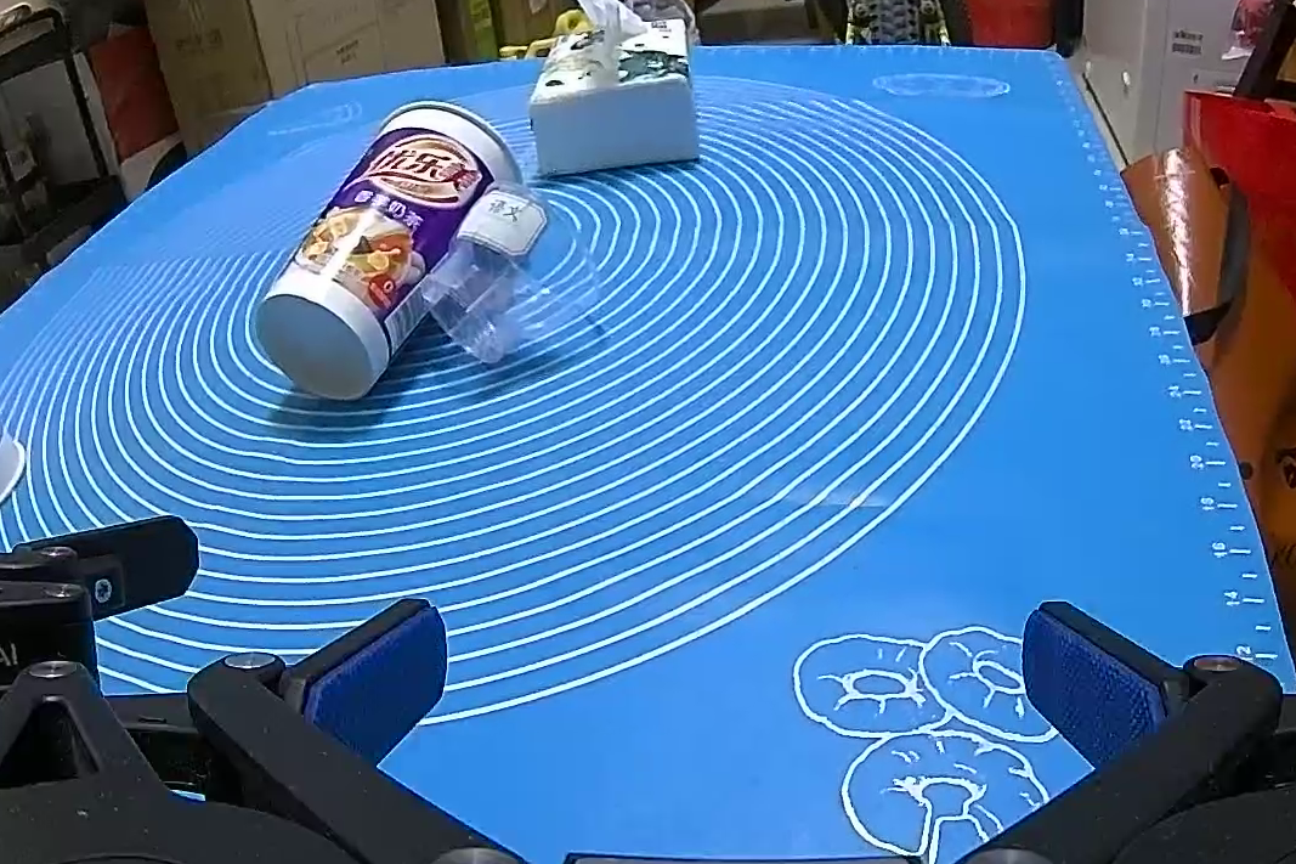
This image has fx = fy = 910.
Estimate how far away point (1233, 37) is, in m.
1.146
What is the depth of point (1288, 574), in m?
0.547
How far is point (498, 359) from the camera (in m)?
0.336
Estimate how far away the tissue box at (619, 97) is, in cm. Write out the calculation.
Actual size ≈ 8.7 cm
Opposite edges: (529, 108), (691, 89)
Apparent size = √((691 − 529)² + (108 − 89)²) = 163 px
Depth = focal length × actual size ÷ apparent size = 910 × 8.7 ÷ 163 = 48.6 cm
